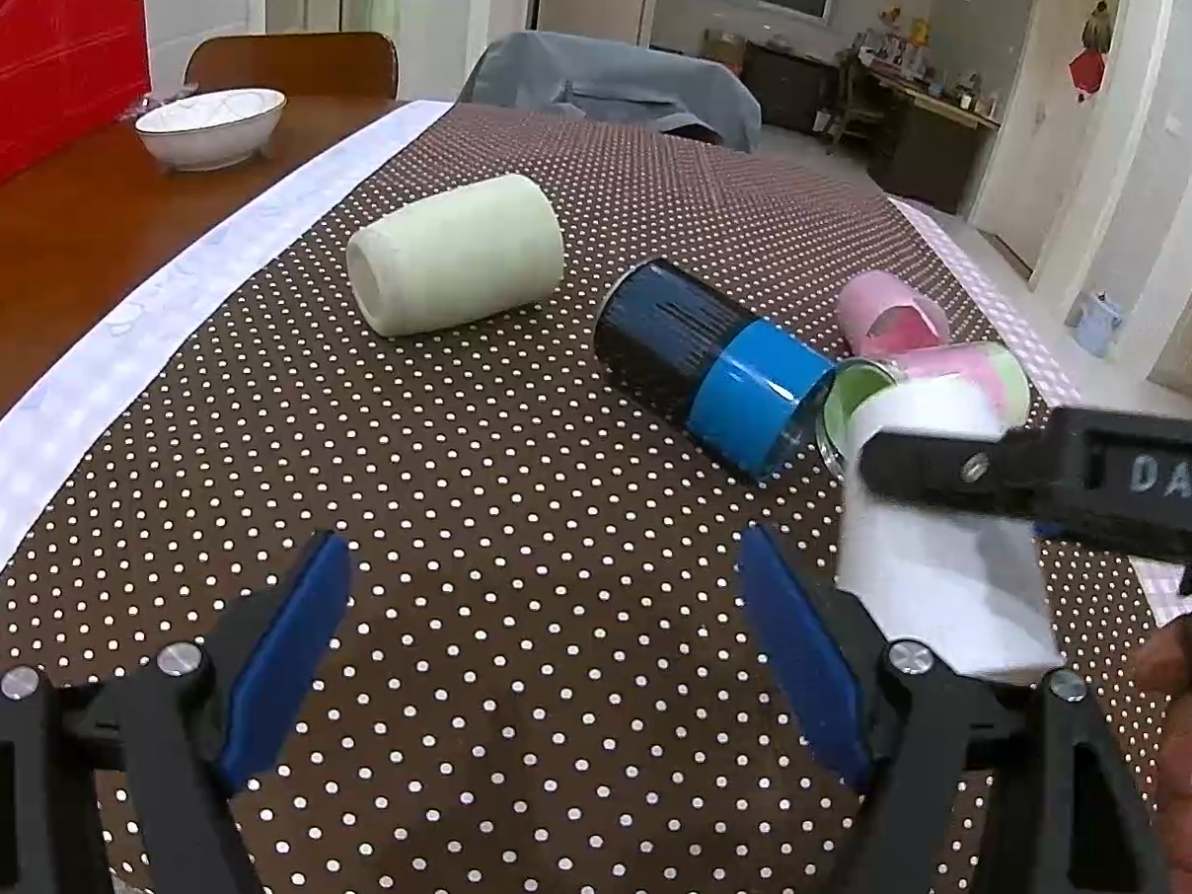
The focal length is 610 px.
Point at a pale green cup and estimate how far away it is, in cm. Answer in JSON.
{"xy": [458, 266], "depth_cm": 30.5}
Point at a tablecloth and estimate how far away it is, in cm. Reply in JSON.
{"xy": [435, 503], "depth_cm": 24.3}
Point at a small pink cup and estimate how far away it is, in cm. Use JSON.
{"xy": [890, 321], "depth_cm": 32.3}
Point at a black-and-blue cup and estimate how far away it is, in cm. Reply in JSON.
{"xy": [708, 362], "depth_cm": 25.8}
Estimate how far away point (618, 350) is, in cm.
28.9
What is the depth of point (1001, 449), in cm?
10.7
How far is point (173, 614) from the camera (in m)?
0.18
